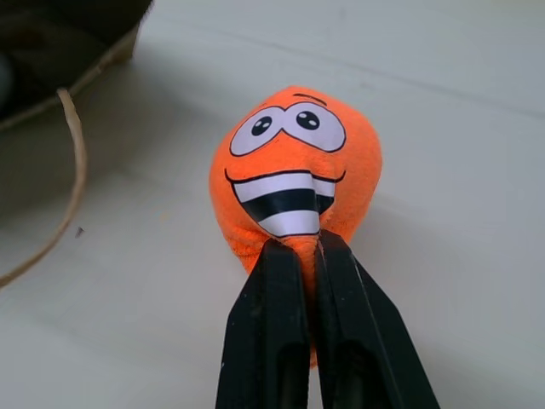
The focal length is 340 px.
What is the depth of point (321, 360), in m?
0.07
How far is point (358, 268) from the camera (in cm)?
7.5
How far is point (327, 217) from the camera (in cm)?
10.0
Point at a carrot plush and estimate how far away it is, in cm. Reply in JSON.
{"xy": [295, 169], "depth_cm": 9.4}
